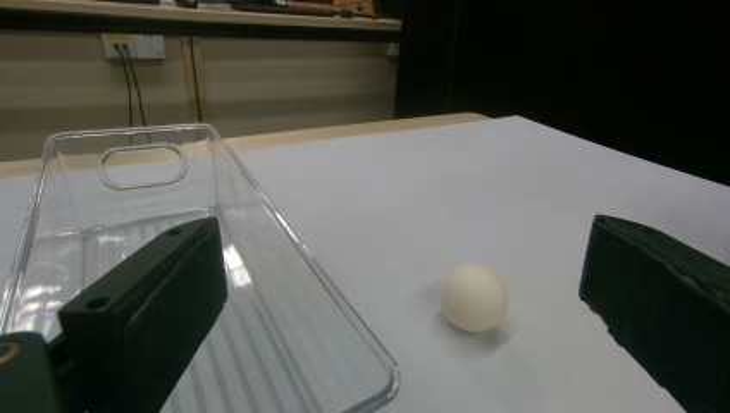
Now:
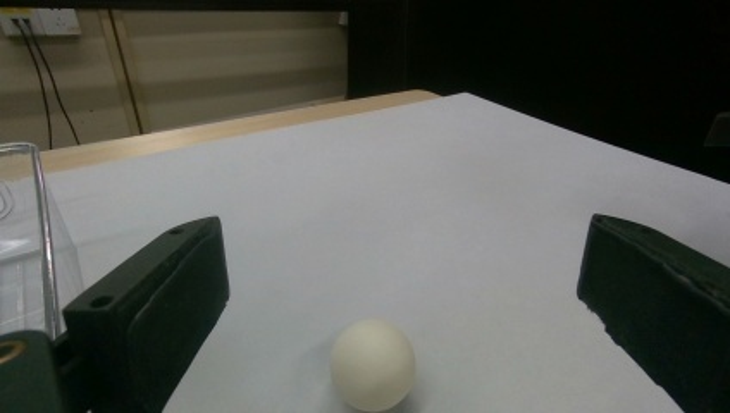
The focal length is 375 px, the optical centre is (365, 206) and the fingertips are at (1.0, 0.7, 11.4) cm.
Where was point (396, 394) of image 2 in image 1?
[493, 320]
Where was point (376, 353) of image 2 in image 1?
[480, 286]
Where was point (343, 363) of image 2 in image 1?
[453, 291]
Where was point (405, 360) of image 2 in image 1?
[500, 297]
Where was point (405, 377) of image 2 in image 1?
[500, 308]
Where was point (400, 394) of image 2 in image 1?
[495, 321]
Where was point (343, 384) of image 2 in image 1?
[452, 308]
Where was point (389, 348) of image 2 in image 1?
[490, 284]
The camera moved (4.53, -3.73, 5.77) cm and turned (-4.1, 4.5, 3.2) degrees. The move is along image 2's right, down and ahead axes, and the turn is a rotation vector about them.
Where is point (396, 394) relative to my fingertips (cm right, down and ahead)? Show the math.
In image 1: (493, 320)
Lens distortion: small
Without the rotation = (493, 320) rotated by (4.1, -4.5, -3.2) degrees = (464, 283)
Parallax in y = 283 − 394 = -111 px
Pixels from centre = 283 − 206 = 77 px
Depth = (focal length × move down − pixels from centre × move ahead) ÷ parallax = (375 × (-3.73) − 77 × 5.77) ÷ (-111) = (-1398.75 − 444.29) ÷ (-111) = -1843.04 ÷ (-111) = 16.6 cm
Right of the camera = (x − centre x) × depth ÷ focal length = (396 − 365) × 16.6 ÷ 375 = 1.4 cm
Down from the camera = (y − centre y) × depth ÷ focal length = (394 − 206) × 16.6 ÷ 375 = 8.3 cm
From the fingertips = (right, down, depth) − fingertips = (1.4, 8.3, 16.6) − (1.0, 0.7, 11.4) = (0.4, 7.6, 5.2) cm
Between the fingers? no
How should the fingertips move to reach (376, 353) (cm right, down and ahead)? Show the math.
In image 1: (480, 286)
Lens distortion: small
Without the rotation = (480, 286) rotated by (4.1, -4.5, -3.2) degrees = (451, 251)
Parallax in y = 251 − 353 = -102 px
Pixels from centre = 251 − 206 = 45 px
Depth = (focal length × move down − pixels from centre × move ahead) ÷ parallax = (375 × (-3.73) − 45 × 5.77) ÷ (-102) = (-1398.75 − 259.65) ÷ (-102) = -1658.4 ÷ (-102) = 16.3 cm
Right of the camera = (x − centre x) × depth ÷ focal length = (376 − 365) × 16.3 ÷ 375 = 0.5 cm
Down from the camera = (y − centre y) × depth ÷ focal length = (353 − 206) × 16.3 ÷ 375 = 6.4 cm
From the fingertips = (right, down, depth) − fingertips = (0.5, 6.4, 16.3) − (1.0, 0.7, 11.4) = (-0.5, 5.7, 4.9) cm
Between the fingers? no
